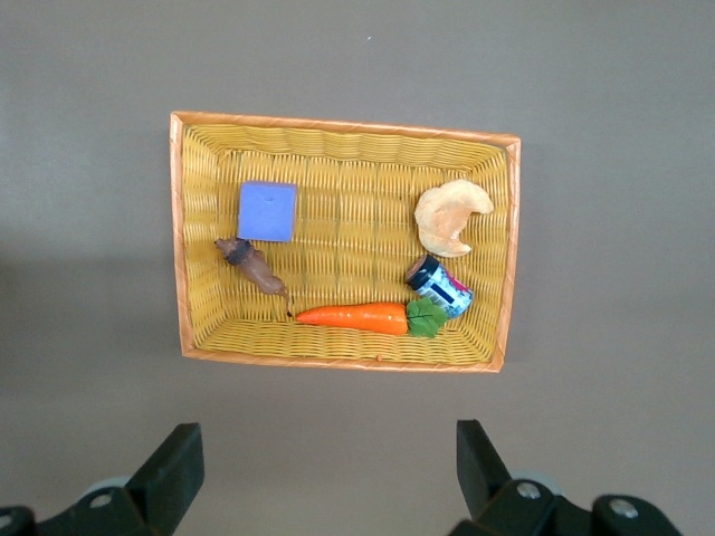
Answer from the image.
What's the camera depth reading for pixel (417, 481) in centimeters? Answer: 60.9
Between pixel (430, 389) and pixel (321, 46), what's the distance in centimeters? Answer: 46.2
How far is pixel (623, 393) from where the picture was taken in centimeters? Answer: 60.5
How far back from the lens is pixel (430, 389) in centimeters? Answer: 59.0
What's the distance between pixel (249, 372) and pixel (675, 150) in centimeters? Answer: 62.8
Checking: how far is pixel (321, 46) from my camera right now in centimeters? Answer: 52.0
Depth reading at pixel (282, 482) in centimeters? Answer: 59.9
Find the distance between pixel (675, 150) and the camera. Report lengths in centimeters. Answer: 55.5
